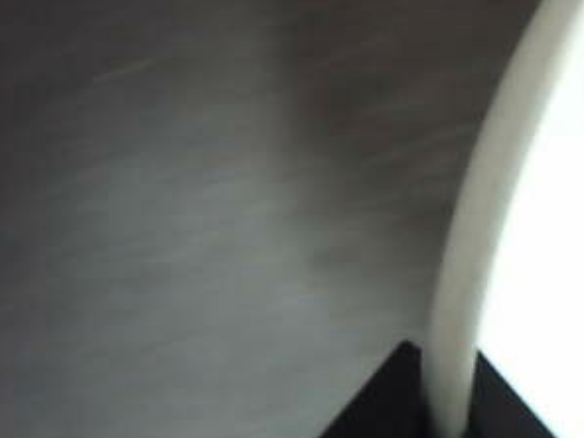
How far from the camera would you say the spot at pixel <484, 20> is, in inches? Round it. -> 8 in or so.
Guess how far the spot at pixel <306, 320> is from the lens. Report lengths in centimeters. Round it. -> About 20 cm from the camera.
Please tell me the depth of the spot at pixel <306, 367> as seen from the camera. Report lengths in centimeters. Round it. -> I'd estimate 21 cm.
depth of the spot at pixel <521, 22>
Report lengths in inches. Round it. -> Depth: 8 in.
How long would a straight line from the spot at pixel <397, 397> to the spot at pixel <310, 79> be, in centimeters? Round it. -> Estimated: 10 cm.
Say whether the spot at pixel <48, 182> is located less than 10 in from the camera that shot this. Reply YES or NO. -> YES.
